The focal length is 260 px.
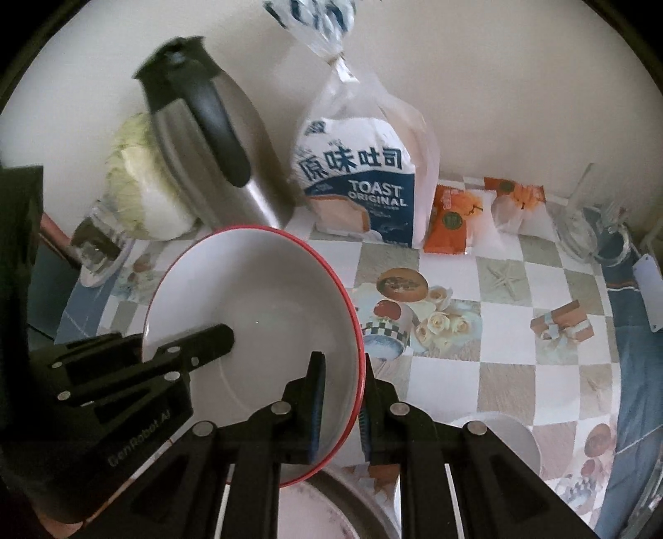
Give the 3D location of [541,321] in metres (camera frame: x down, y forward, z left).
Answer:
(0.031, 0.206, -0.220)

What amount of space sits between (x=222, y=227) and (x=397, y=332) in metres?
0.241

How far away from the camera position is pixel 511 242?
256 mm

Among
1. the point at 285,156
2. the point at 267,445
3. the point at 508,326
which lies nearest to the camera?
the point at 267,445

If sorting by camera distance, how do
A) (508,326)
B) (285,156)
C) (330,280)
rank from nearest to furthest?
(330,280)
(508,326)
(285,156)

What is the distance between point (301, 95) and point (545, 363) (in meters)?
0.425

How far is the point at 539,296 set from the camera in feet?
0.716

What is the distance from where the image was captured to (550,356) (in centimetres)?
18.7

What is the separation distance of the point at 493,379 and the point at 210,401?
23.3cm

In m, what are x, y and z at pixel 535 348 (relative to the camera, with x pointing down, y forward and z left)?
(0.057, 0.196, -0.203)

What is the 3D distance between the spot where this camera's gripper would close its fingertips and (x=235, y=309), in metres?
0.071

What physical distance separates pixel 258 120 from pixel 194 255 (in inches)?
8.14

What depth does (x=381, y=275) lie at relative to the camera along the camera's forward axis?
0.871 ft

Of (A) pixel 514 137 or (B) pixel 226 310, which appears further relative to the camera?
(A) pixel 514 137

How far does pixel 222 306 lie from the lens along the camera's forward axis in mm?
143

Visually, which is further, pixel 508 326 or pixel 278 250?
pixel 508 326

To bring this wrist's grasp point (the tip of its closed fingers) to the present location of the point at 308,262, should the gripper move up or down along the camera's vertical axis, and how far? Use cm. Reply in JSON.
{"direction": "up", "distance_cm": 4.9}

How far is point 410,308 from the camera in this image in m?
0.243

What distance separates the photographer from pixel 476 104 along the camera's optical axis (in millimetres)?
213

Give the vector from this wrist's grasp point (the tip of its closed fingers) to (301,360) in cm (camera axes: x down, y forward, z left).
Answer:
(0.3, 1.6, 2.2)

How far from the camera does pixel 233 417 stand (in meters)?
0.133

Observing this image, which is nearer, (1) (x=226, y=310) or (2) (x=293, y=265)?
(2) (x=293, y=265)

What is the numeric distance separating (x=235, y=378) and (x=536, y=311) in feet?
0.950

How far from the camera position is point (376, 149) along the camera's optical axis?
0.177 metres

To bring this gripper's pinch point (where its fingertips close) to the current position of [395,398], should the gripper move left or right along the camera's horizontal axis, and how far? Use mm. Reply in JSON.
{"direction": "right", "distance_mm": 21}

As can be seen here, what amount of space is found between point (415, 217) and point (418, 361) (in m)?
0.135

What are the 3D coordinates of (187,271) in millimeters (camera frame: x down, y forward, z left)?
(-11, 116, 77)
